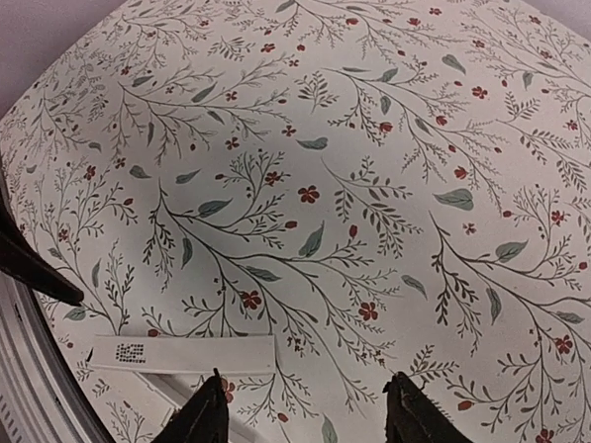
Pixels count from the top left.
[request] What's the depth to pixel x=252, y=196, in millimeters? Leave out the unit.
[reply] 284
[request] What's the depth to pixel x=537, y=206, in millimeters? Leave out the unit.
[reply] 234
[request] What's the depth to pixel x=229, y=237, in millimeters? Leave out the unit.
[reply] 274
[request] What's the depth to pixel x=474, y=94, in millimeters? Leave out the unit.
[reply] 283
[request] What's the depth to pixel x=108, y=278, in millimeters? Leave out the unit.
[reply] 281
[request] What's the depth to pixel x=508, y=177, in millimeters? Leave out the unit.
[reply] 248
